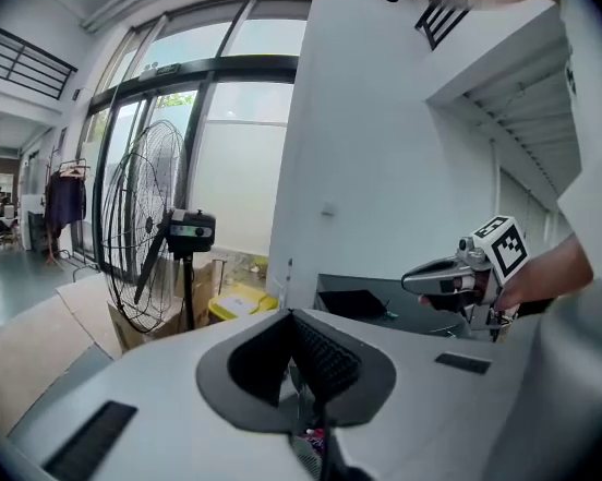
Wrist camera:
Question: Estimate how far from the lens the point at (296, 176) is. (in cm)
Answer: Roughly 102.8 cm.

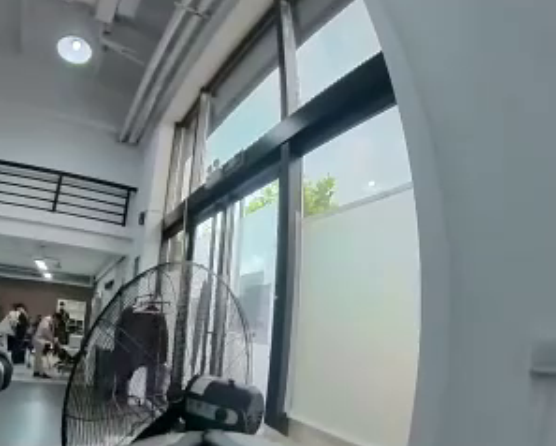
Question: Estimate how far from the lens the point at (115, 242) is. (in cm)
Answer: Roughly 399.4 cm.

